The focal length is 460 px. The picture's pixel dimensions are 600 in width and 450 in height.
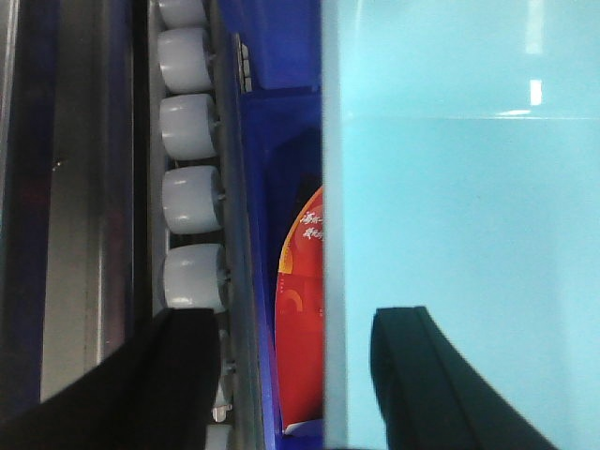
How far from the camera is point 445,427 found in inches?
2.81

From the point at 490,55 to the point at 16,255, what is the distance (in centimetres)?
23.3

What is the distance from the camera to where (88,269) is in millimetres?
235

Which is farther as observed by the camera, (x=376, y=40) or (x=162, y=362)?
(x=376, y=40)

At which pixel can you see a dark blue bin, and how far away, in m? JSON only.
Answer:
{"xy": [272, 56], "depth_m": 0.244}

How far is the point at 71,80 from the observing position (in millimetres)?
259

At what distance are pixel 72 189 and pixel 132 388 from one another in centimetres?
18.9

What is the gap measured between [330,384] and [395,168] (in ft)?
0.46

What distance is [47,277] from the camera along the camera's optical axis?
0.23 metres

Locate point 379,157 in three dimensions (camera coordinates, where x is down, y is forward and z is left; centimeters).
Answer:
(-2.3, 24.1, -4.9)

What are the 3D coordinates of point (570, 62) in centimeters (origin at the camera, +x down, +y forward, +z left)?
(-6.5, 21.7, -13.3)

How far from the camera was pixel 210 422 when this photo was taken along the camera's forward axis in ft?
0.81

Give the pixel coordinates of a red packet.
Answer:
[303, 310]

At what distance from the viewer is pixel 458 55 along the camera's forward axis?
215mm

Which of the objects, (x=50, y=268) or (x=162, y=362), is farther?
(x=50, y=268)

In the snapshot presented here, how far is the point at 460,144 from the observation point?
0.757 ft

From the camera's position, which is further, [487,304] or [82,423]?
[487,304]

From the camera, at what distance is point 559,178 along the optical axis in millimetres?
220

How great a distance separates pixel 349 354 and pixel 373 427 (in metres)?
0.03
